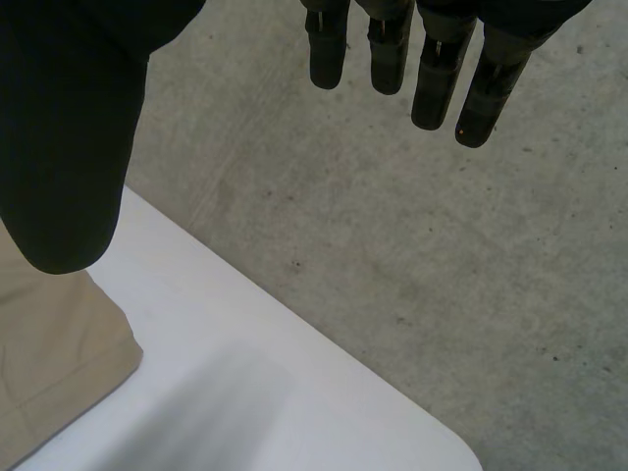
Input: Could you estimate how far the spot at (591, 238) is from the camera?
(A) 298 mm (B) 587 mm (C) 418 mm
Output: (B) 587 mm
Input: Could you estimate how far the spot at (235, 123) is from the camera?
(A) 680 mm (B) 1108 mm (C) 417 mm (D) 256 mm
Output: (A) 680 mm
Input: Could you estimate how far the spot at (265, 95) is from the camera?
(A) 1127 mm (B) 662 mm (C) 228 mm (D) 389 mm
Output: (B) 662 mm
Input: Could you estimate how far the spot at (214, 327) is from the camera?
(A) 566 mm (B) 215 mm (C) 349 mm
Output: (A) 566 mm
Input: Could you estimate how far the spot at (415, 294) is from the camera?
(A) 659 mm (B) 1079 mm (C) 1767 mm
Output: (A) 659 mm
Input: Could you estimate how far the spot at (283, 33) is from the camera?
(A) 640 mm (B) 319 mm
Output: (A) 640 mm
